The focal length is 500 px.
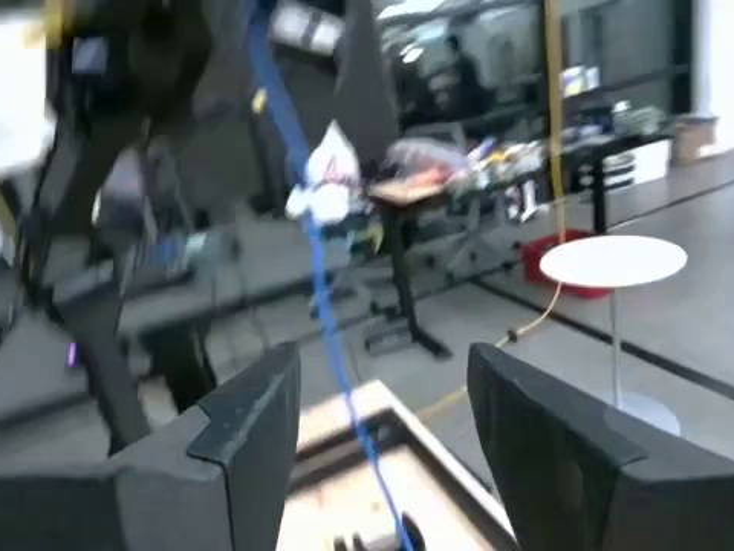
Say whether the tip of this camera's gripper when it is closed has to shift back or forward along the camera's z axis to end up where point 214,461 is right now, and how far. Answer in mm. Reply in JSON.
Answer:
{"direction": "back", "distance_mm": 52}

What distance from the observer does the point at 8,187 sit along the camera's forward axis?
9.231ft

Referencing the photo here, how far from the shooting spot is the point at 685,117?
474.0cm

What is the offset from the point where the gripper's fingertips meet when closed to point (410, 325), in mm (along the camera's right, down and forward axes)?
(226, 249, 2569)

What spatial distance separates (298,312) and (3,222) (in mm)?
1753

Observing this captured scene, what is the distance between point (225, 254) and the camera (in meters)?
1.166

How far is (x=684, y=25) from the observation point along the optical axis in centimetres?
456.5

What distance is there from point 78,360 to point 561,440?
588 mm

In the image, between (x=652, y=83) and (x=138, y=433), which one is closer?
(x=138, y=433)

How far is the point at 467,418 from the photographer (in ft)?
6.606

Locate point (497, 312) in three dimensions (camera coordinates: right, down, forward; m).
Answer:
(0.725, 0.210, 2.795)

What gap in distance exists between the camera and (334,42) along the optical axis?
0.843 ft

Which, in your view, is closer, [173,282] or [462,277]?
[173,282]

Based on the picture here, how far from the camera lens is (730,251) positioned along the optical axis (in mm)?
2929

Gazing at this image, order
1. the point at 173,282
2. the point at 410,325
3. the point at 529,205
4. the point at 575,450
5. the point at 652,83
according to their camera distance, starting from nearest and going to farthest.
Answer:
the point at 575,450 → the point at 173,282 → the point at 410,325 → the point at 529,205 → the point at 652,83

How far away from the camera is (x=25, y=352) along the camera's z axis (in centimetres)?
103.5

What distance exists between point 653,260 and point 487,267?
74.61 inches

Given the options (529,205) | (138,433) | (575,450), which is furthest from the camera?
(529,205)

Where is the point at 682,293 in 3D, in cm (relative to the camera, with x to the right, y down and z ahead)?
(162.3, 9.1, 260.9)

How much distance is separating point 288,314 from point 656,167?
11.296 feet

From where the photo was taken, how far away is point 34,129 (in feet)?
8.785

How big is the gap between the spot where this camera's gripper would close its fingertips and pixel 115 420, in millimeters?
577

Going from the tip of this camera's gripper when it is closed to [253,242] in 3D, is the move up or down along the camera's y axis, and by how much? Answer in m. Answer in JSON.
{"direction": "up", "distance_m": 0.102}

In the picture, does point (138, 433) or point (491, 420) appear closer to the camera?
point (491, 420)

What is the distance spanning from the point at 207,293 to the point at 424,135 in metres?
2.190

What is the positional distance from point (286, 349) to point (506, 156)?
2.441 m

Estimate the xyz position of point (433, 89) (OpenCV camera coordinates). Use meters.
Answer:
(0.499, -1.406, 3.767)
